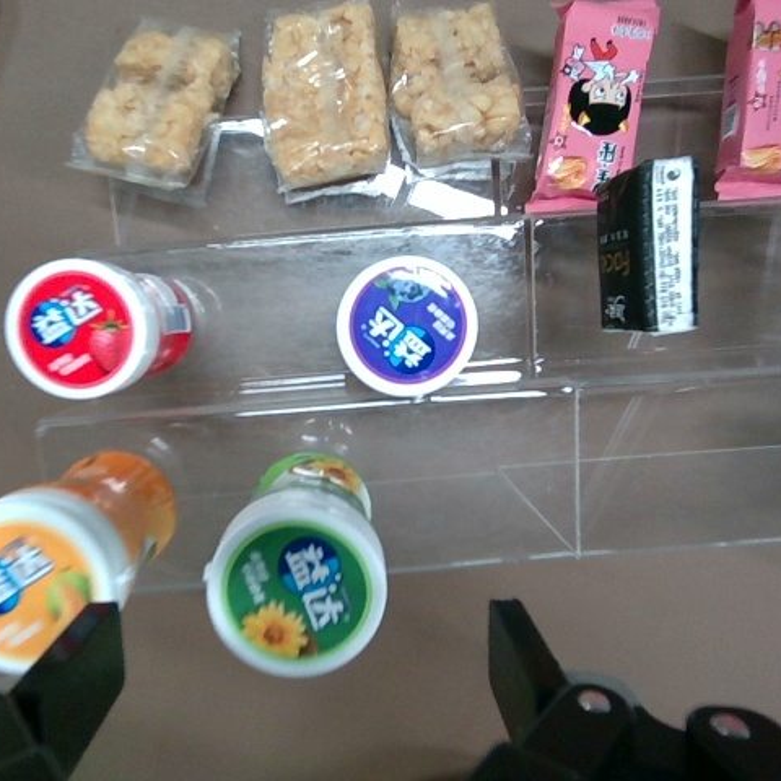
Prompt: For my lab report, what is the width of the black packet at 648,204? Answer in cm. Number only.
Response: 4.5

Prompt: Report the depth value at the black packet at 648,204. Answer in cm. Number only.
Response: 26.5

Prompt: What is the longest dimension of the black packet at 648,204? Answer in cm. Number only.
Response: 7.1

